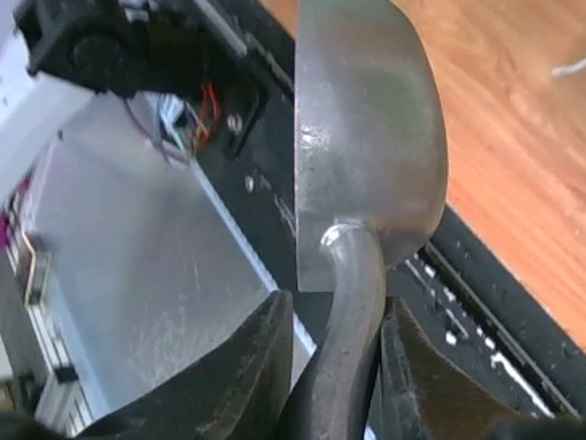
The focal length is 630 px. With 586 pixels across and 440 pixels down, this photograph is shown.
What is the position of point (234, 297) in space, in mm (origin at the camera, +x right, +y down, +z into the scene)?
(-49, 67, 548)

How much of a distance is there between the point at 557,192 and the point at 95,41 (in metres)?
0.337

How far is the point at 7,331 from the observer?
3944 mm

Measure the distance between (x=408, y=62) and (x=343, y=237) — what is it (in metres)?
0.049

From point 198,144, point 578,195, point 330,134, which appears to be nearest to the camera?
point 330,134

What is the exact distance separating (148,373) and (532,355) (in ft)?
1.488

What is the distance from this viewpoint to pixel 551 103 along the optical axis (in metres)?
0.316

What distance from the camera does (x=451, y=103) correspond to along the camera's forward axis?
36.8cm

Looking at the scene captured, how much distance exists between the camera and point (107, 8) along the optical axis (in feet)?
1.550

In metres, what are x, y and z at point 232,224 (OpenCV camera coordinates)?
(-0.050, 0.004, 0.546)

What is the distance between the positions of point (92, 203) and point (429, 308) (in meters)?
0.517

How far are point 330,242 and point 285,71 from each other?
375 mm

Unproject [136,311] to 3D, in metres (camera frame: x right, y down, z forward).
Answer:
(-0.167, 0.099, 0.694)

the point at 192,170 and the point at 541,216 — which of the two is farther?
the point at 192,170

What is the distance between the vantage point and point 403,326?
0.387 ft

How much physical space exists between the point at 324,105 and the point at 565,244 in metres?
0.215

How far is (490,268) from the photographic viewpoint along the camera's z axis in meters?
0.351

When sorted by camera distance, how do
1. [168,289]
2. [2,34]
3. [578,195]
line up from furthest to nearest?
[2,34] → [168,289] → [578,195]

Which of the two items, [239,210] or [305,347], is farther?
[239,210]

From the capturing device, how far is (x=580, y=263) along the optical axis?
305 mm

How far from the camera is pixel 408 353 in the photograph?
4.04 inches

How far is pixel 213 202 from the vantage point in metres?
0.571

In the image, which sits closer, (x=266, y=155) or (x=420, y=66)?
(x=420, y=66)
